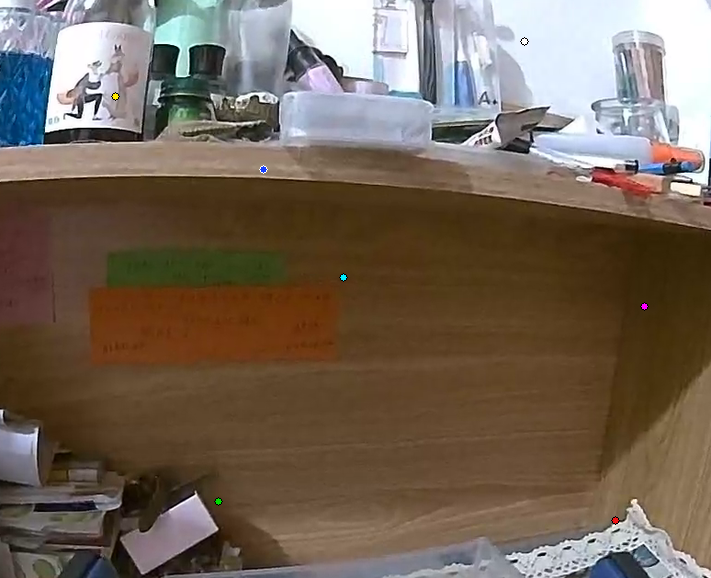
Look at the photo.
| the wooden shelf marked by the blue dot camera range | 23.5 centimeters |
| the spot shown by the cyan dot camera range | 47.6 centimeters |
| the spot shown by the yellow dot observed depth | 24.2 centimeters |
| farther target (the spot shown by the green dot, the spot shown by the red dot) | the spot shown by the red dot |
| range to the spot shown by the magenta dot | 53.6 centimeters |
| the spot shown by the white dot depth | 52.4 centimeters |
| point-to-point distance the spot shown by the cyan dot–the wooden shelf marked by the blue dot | 24.6 centimeters |
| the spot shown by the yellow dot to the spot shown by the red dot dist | 60.7 centimeters |
